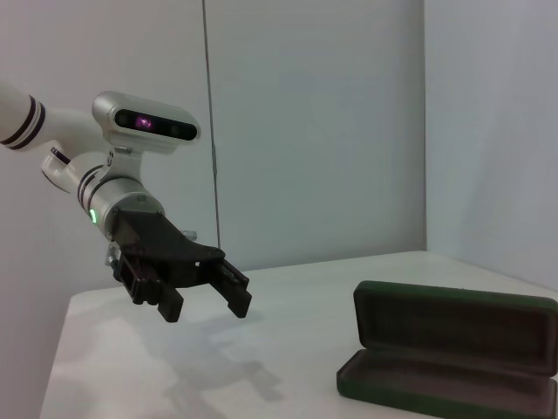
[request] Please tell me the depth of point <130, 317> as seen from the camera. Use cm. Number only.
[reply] 69.8
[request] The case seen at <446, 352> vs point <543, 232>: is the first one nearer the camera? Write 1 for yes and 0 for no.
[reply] 1
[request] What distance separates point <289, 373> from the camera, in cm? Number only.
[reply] 52.7
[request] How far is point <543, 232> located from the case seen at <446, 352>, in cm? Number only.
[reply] 33.5
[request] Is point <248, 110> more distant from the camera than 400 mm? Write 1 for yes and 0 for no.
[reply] 1
